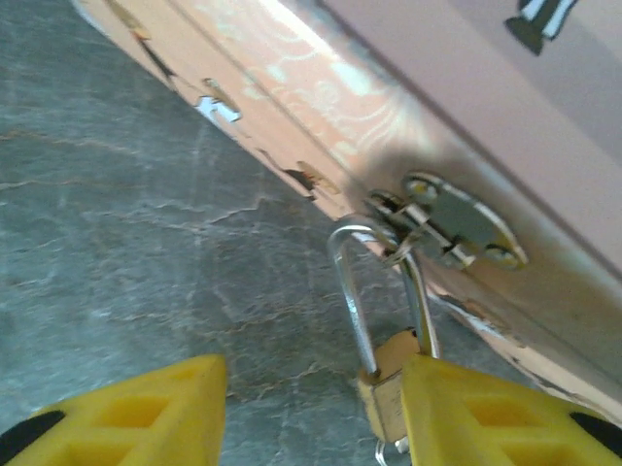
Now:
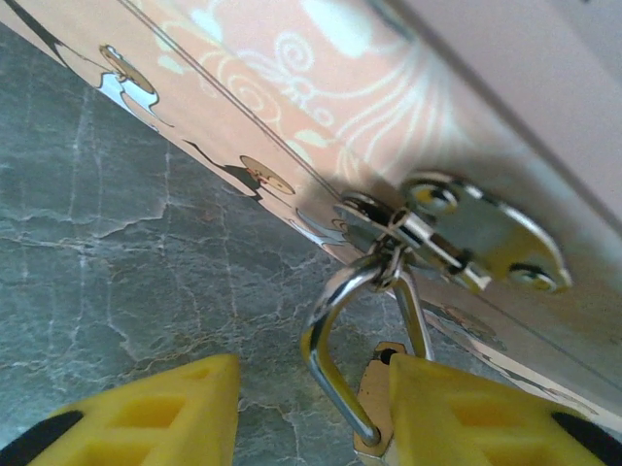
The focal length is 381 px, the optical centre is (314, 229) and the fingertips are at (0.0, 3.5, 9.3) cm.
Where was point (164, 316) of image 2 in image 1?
[256, 288]
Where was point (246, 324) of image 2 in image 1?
[321, 300]
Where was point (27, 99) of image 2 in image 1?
[165, 117]
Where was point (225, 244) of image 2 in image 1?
[306, 232]
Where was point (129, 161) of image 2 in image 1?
[234, 164]
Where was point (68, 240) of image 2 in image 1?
[188, 224]
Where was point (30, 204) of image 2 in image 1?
[164, 195]
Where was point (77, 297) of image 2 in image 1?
[193, 268]
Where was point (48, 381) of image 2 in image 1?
[170, 330]
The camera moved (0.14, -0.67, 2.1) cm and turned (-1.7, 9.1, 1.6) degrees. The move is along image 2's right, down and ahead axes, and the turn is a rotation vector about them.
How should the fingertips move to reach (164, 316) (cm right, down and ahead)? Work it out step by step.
Match in image 1: (256, 288)
Lens distortion: small
Without the rotation = (256, 288) rotated by (1.7, -9.1, -1.6) degrees = (194, 281)
Disparity in y = 281 - 316 = -35 px
Pixels from centre = 281 - 229 = 52 px
Depth = (focal length · move down - pixels from centre · move ahead) / disparity = (381 · (-0.67) - 52 · 2.1) / (-35) = (-255.27 - 109.2) / (-35) = -364.47 / (-35) = 10.4 cm
Right of the camera = (x - centre x) · depth / focal length = (164 - 314) · 10.4 / 381 = -4.1 cm
Down from the camera = (y - centre y) · depth / focal length = (316 - 229) · 10.4 / 381 = 2.4 cm
From the fingertips = (right, down, depth) - fingertips = (-4.1, 2.4, 10.4) - (0.0, 3.5, 9.3) = (-4.1, -1.1, 1.1) cm
Between the fingers? maybe
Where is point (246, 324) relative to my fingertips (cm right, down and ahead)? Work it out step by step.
Match in image 1: (321, 300)
Lens distortion: small
Without the rotation = (321, 300) rotated by (1.7, -9.1, -1.6) degrees = (262, 290)
Disparity in y = 290 - 324 = -34 px
Pixels from centre = 290 - 229 = 61 px
Depth = (focal length · move down - pixels from centre · move ahead) / disparity = (381 · (-0.67) - 61 · 2.1) / (-34) = (-255.27 - 128.1) / (-34) = -383.37 / (-34) = 11.3 cm
Right of the camera = (x - centre x) · depth / focal length = (246 - 314) · 11.3 / 381 = -2.0 cm
Down from the camera = (y - centre y) · depth / focal length = (324 - 229) · 11.3 / 381 = 2.8 cm
From the fingertips = (right, down, depth) - fingertips = (-2.0, 2.8, 11.3) - (0.0, 3.5, 9.3) = (-2.0, -0.7, 2.0) cm
Between the fingers? no
